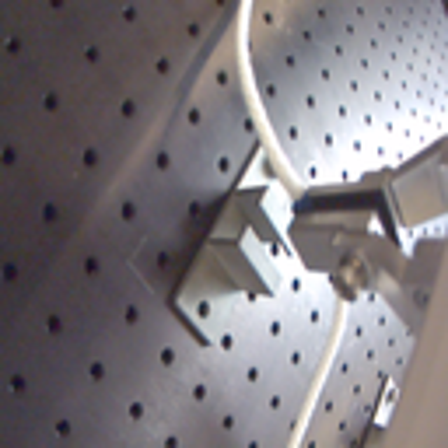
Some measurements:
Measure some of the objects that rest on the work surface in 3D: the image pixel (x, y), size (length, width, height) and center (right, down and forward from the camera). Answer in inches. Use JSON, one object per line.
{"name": "gray metal bracket", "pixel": [236, 260], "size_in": [3.1, 1.4, 1.1], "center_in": [0.5, 0.4, 7.1]}

